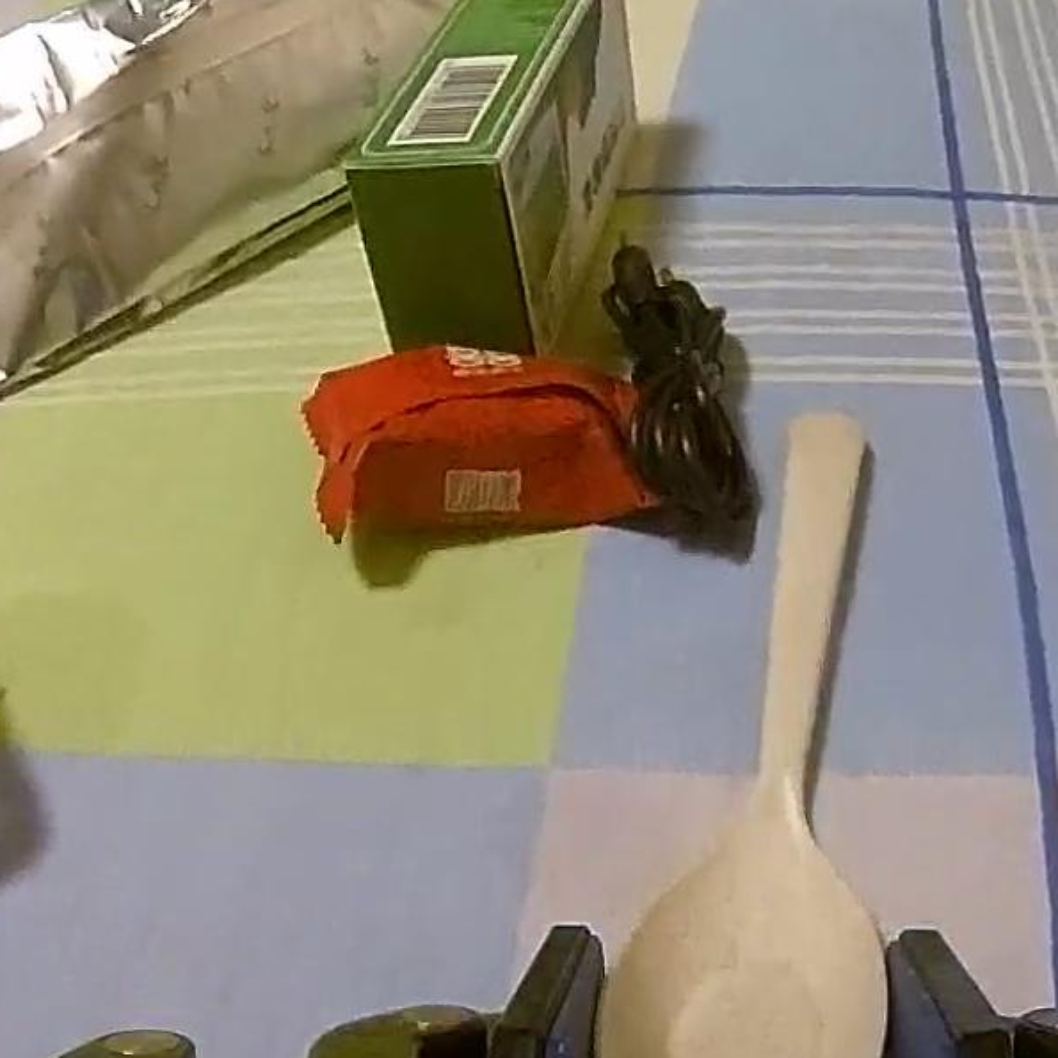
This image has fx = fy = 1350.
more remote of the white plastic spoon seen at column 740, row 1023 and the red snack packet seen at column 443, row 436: the red snack packet
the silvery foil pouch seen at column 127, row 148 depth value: 28 cm
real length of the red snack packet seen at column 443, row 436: 6 cm
